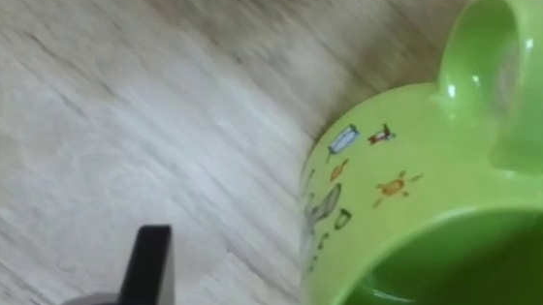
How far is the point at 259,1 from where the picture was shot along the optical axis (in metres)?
0.224

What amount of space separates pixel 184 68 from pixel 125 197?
52mm

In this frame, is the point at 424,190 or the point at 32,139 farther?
the point at 32,139

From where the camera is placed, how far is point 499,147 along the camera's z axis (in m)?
0.159

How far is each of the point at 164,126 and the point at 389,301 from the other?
10.0cm

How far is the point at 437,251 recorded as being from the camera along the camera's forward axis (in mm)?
246

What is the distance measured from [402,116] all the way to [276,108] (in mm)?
49

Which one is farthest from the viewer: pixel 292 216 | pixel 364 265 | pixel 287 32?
pixel 292 216

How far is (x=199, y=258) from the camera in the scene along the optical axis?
0.257 metres

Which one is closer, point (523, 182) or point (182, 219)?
point (523, 182)

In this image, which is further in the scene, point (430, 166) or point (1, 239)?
point (1, 239)

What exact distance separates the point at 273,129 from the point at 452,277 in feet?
0.264

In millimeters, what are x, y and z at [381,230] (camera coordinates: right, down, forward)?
(24, 17, 155)

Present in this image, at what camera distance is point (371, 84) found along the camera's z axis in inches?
9.17

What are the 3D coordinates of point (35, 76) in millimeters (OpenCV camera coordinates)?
(-78, -25, 233)

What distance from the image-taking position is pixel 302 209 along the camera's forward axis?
22.3 cm

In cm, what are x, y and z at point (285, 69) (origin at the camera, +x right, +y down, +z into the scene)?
(0.4, -2.7, 23.1)

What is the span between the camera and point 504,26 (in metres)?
0.179

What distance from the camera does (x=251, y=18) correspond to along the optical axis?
0.225 m

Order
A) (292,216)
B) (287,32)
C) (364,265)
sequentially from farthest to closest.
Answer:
(292,216) > (287,32) > (364,265)

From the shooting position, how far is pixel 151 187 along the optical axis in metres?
0.247

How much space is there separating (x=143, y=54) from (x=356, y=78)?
0.070 m

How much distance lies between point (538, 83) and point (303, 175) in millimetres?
100
